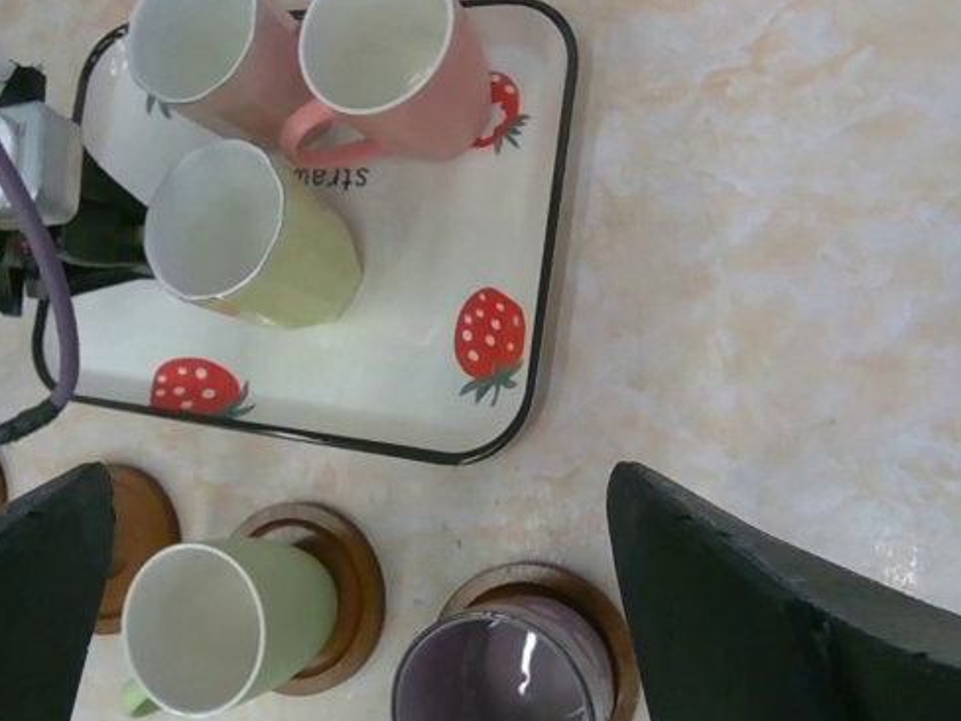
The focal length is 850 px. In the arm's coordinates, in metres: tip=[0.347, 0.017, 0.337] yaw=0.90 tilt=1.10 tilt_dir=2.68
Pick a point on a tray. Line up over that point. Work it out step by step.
Tray: at (402, 381)
Spot straight below the gripper: (607, 509)
Error right in the image ≈ -0.112 m
Error up in the image ≈ 0.074 m
Image right, in the arm's axes = (cos(yaw), sin(yaw)) = (cos(0.90), sin(0.90)) = (0.622, 0.783)
Image up, in the arm's axes = (-sin(yaw), cos(yaw)) = (-0.783, 0.622)
Move = error right × image right + error up × image up = -0.112 × (0.622, 0.783) + 0.074 × (-0.783, 0.622) = (-0.128, -0.042) m
Target = tip + move = (0.347, 0.017) + (-0.128, -0.042) = (0.219, -0.025) m
Distance to move = √((-0.128)² + (-0.042)²) = 0.135 m
Lined up before the move (within 0.02 m)? 0.135 ≥ 0.02, so no
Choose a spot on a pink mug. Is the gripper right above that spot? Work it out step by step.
Pink mug: at (390, 42)
Spot straight below the gripper: (607, 509)
Error right in the image ≈ -0.086 m
Error up in the image ≈ 0.237 m
Image right, in the arm's axes = (cos(yaw), sin(yaw)) = (cos(0.90), sin(0.90)) = (0.622, 0.783)
Image up, in the arm's axes = (-sin(yaw), cos(yaw)) = (-0.783, 0.622)
Move = error right × image right + error up × image up = -0.086 × (0.622, 0.783) + 0.237 × (-0.783, 0.622) = (-0.239, 0.080) m
Target = tip + move = (0.347, 0.017) + (-0.239, 0.080) = (0.108, 0.097) m
Distance to move = √((-0.239)² + 0.080²) = 0.252 m
Lined up (within 0.02 m)? 0.252 ≥ 0.02, so no
